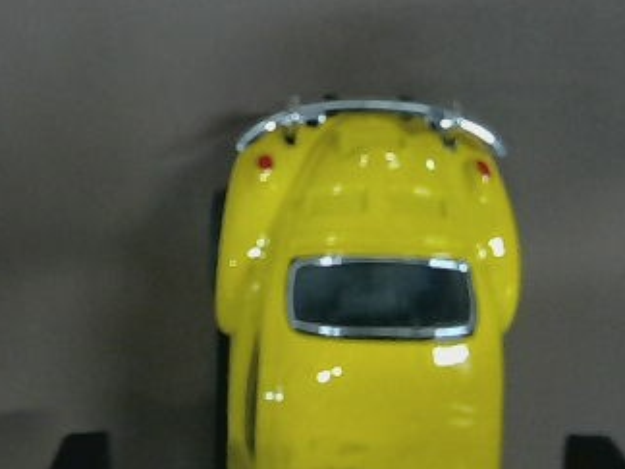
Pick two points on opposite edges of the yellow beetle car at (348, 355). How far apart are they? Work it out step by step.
Actual span: about 3.9 cm
Endpoints: (230, 352), (502, 359)
Span in pixels = sqrt((502 - 230)^2 + (359 - 352)^2) = 272 px
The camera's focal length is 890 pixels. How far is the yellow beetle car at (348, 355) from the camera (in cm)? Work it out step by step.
Depth = focal length * actual span / span in pixels = 890 * 3.9 / 272 = 12.8 cm
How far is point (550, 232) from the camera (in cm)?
15.9
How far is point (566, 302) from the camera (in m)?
0.163
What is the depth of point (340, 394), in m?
0.126
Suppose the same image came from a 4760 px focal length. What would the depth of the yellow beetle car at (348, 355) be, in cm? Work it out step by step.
Depth = focal length * actual span / span in pixels = 4760 * 3.9 / 272 = 68.2 cm
